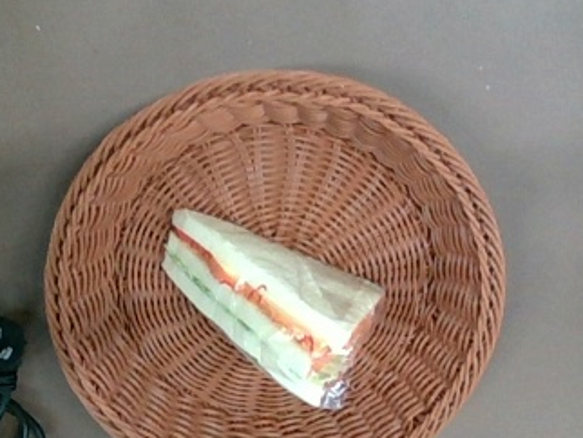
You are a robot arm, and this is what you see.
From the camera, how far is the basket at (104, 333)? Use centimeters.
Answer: 47.6 centimeters
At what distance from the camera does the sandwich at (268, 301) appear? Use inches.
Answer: 15.8 inches
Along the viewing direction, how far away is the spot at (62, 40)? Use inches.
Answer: 17.7 inches
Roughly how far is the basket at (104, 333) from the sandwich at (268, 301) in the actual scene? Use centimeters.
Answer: 14.1 centimeters
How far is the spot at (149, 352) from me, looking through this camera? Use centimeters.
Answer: 49.8 centimeters
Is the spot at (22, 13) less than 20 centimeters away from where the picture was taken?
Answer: nope
